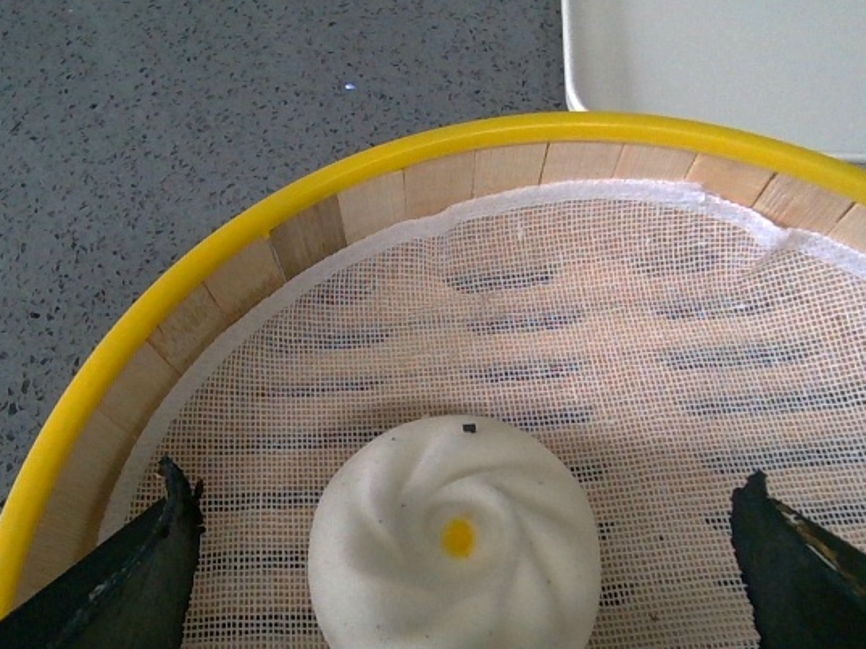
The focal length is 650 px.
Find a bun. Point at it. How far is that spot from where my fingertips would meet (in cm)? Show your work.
Where the fingertips would meet: at (456, 510), depth: about 10.2 cm
Bun: at (453, 567), depth: about 10.6 cm
Ahead = object depth - fingertip depth = 10.6 - 10.2 = 0.4 cm
Right of the fingertips: about 0.0 cm
Down from the fingertips: about 1.0 cm
Distance = sqrt(ahead^2 + right^2 + down^2) = sqrt(0.4^2 + 0.0^2 + 1.0^2) = 1.1 cm
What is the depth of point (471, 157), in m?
0.148
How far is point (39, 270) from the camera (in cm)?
21.1
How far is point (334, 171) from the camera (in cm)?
14.1
